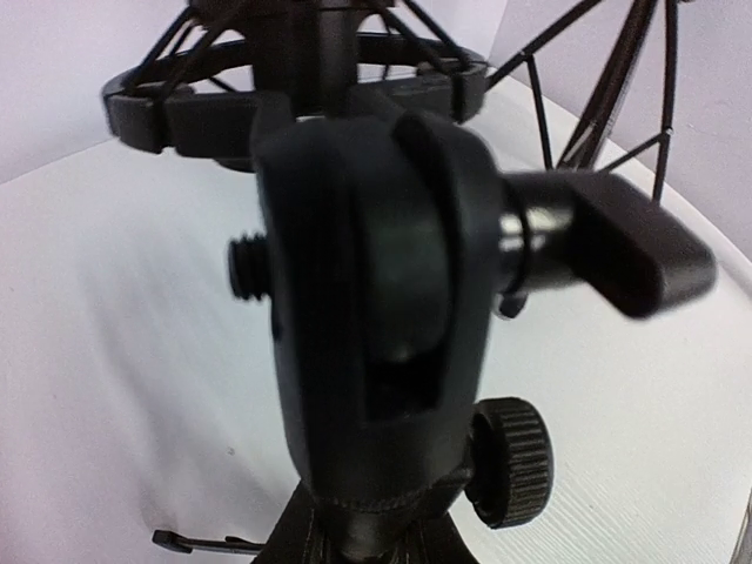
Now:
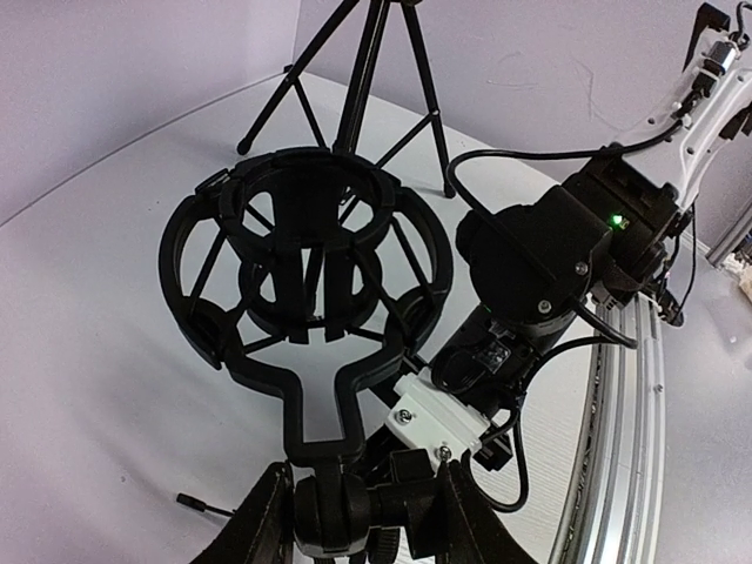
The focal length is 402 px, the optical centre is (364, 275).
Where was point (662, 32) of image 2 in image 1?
out of view
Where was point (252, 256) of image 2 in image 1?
moved
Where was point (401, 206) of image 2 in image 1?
moved
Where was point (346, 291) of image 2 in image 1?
moved
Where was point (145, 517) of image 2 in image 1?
[248, 514]
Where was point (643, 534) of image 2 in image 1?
out of view
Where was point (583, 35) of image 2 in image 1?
out of view
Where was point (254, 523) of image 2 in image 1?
on the gripper
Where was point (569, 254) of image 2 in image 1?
moved
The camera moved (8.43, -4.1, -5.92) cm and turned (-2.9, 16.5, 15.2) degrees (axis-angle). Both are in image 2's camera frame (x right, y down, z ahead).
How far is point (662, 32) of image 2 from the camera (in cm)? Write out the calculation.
Match in image 1: out of view, so can't triangulate
Depth ≈ 47.5 cm
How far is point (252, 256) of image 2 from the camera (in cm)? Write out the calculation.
Match in image 1: it moved, so can't triangulate
Depth ≈ 12.3 cm
